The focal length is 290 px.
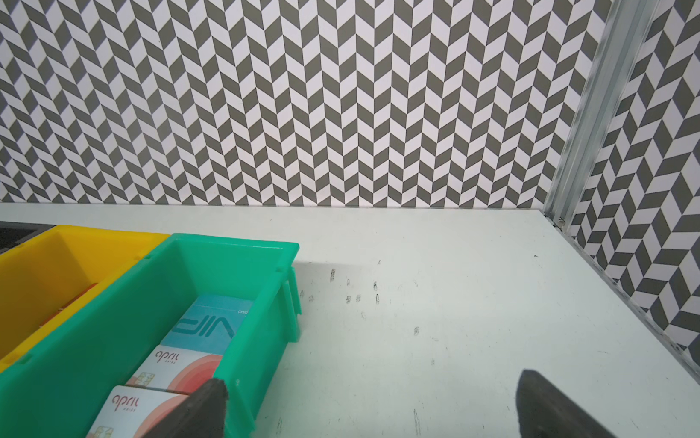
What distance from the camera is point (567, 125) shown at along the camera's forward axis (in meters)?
0.444

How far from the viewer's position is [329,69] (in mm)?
425

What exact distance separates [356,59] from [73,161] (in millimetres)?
530

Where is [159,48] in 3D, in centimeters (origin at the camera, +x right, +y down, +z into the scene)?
(-28.6, -23.7, 42.6)

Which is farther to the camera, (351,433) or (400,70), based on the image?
(400,70)

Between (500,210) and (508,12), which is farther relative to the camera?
(500,210)

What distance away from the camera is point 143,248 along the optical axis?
0.857 ft

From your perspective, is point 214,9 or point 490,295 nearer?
point 490,295

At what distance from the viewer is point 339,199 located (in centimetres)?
50.2

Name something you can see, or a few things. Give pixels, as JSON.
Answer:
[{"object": "green bin", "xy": [232, 378]}]

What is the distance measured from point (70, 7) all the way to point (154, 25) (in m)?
0.119

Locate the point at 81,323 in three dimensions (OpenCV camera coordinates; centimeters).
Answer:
(-17.4, 6.3, 17.9)

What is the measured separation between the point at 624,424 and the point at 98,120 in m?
0.736

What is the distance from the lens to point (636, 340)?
0.272m

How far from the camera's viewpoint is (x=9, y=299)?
24.4cm

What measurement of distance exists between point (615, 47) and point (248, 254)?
1.672 feet

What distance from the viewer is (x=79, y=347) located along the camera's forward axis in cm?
17.8

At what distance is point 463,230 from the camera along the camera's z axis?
1.407 ft
